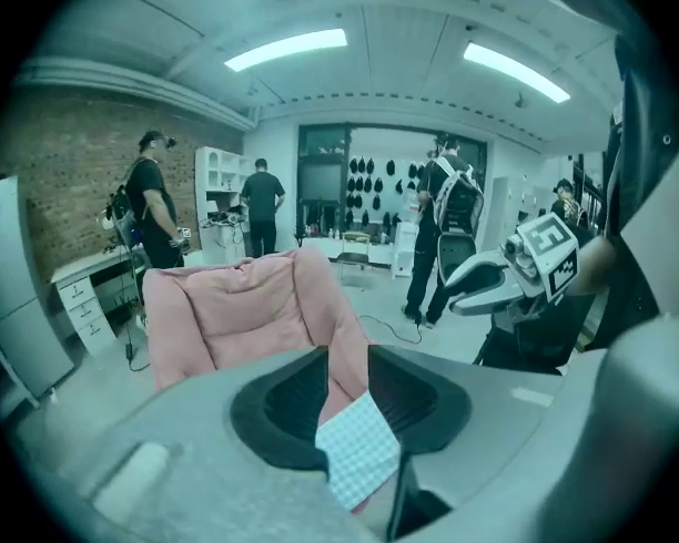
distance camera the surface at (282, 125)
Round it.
2.3m
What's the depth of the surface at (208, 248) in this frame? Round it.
2.2m
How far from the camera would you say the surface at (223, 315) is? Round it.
0.5m
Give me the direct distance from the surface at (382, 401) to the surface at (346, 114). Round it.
3.4m
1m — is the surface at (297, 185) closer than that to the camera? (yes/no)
No
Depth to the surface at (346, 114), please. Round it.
2.1m
